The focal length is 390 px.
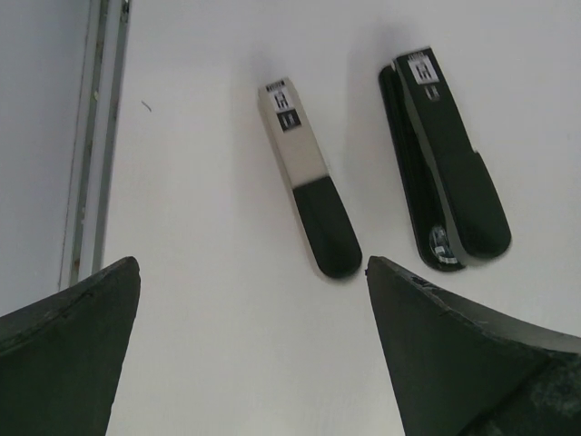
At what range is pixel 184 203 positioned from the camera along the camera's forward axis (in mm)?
309

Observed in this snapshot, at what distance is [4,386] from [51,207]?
30.8 cm

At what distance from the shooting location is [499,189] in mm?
294

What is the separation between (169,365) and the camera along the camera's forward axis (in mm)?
307

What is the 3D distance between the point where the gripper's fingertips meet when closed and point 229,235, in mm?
162

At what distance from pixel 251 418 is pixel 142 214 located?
18.3cm

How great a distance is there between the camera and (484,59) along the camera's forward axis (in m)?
0.30

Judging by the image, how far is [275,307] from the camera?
0.30 metres

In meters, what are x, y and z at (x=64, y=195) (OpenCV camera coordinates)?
(-0.206, -0.020, 0.340)

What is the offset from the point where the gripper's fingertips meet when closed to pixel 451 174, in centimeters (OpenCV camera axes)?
(10.9, -4.4, 9.0)

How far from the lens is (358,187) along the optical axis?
300 millimetres

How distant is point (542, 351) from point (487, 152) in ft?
0.86

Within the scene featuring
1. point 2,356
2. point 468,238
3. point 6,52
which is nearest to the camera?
point 2,356

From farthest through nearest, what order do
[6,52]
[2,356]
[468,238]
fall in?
[6,52] → [468,238] → [2,356]

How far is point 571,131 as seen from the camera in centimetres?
29.1

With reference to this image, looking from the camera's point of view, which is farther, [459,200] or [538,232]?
[538,232]

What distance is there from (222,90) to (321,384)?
0.24 meters

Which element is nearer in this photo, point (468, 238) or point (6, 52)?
point (468, 238)

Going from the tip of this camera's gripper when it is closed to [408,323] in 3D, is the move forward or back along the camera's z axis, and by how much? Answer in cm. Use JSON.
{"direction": "back", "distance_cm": 3.6}

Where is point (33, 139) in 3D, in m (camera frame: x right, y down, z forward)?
(-0.207, -0.063, 0.297)

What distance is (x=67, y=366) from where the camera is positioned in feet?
0.29

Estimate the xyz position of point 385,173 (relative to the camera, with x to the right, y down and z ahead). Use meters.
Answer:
(0.070, -0.034, 0.299)

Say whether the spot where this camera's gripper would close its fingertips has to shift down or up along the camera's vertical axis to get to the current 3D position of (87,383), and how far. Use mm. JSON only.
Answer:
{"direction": "down", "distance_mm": 25}

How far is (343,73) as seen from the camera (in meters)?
0.30

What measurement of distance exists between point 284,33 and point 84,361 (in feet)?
0.93

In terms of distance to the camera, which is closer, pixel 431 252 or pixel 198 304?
pixel 431 252

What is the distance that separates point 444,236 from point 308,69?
0.524 feet
